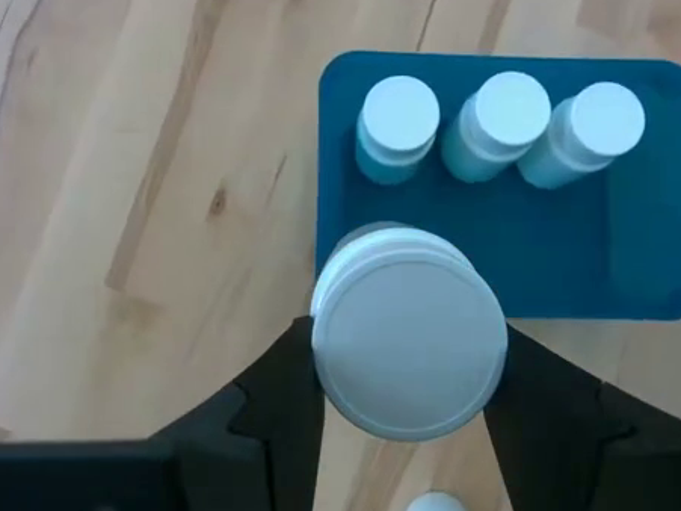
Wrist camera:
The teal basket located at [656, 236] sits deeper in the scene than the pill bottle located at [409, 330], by 151 millimeters.
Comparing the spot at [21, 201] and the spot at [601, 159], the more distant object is the spot at [21, 201].
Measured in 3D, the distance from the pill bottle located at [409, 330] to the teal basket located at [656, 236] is 211 millimeters.
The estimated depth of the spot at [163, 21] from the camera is 301 millimeters.
